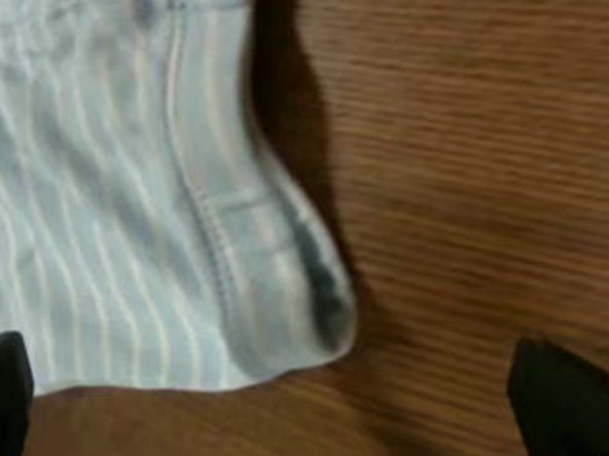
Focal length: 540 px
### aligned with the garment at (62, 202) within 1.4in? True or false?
False

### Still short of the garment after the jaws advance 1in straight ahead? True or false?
True

